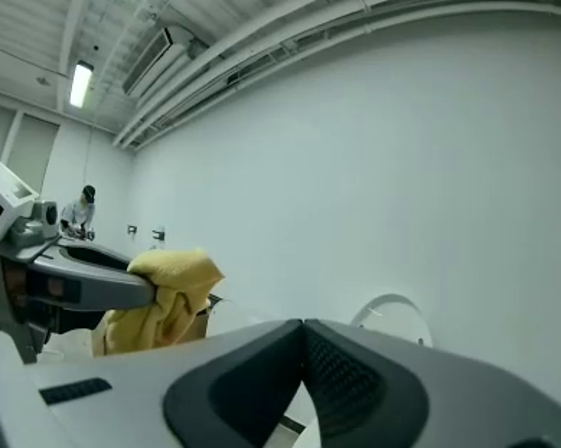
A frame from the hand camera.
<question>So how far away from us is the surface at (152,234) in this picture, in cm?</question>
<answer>It's about 243cm away.</answer>
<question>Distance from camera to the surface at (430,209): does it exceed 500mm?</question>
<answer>yes</answer>
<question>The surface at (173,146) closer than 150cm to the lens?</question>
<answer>no</answer>
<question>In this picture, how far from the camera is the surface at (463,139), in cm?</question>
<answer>I'd say 74cm.</answer>
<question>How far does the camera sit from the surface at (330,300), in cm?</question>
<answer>102cm.</answer>
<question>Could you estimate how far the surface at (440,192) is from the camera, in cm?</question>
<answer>The camera is 78cm from the surface at (440,192).</answer>
